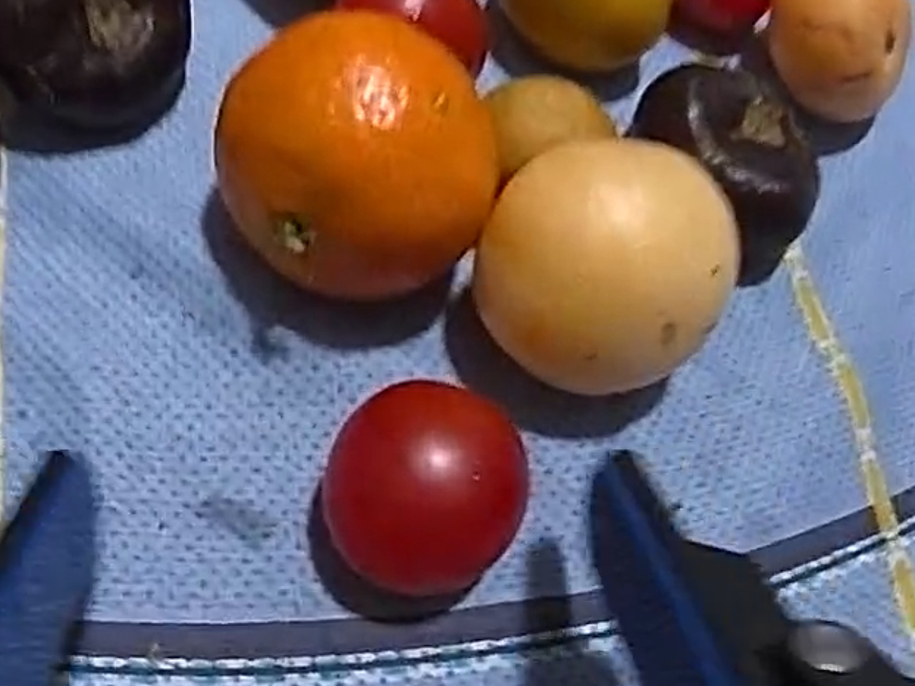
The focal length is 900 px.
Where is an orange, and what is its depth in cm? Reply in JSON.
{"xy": [354, 153], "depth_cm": 12.7}
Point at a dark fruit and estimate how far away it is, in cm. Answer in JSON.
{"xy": [730, 119], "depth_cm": 15.7}
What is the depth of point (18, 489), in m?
0.13
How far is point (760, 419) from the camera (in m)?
0.15
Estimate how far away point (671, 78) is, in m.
0.16
